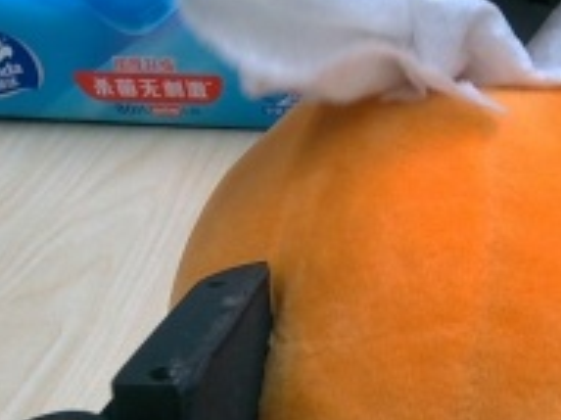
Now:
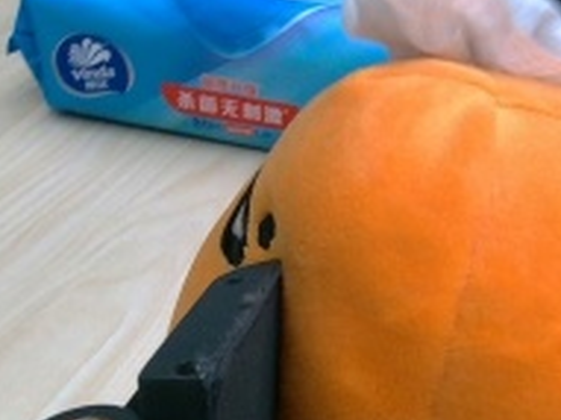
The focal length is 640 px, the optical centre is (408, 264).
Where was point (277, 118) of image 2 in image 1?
[201, 92]
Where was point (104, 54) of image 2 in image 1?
[5, 50]
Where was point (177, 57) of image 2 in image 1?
[83, 41]
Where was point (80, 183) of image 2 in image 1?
[7, 191]
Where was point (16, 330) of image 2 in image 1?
out of view
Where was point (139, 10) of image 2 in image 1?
out of view
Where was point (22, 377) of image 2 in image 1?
out of view
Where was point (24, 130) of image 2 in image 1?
out of view
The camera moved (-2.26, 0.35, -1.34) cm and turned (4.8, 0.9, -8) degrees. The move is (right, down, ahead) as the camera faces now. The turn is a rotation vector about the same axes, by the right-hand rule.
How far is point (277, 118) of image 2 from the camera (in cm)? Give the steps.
Same point in image 1: (201, 92)
Lens distortion: small
Corrected for the turn = (201, 92) rotated by (-4.8, -0.9, 8) degrees = (216, 120)
Parallax in x = 216 - 277 = -61 px
Pixels from centre = 216 - 408 = -192 px
Depth = (focal length × move right - pixels from centre × move ahead) / parallax = (640 × (-2.26) - (-192) × (-1.34)) / (-61) = (-1446.4 - 257.28) / (-61) = -1703.68 / (-61) = 27.9 cm
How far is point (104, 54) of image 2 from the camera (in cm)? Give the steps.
Same point in image 1: (5, 50)
Lens distortion: small
Corrected for the turn = (5, 50) rotated by (-4.8, -0.9, 8) degrees = (32, 53)
Parallax in x = 32 - 104 = -72 px
Pixels from centre = 32 - 408 = -376 px
Depth = (focal length × move right - pixels from centre × move ahead) / parallax = (640 × (-2.26) - (-376) × (-1.34)) / (-72) = (-1446.4 - 503.84) / (-72) = -1950.24 / (-72) = 27.1 cm
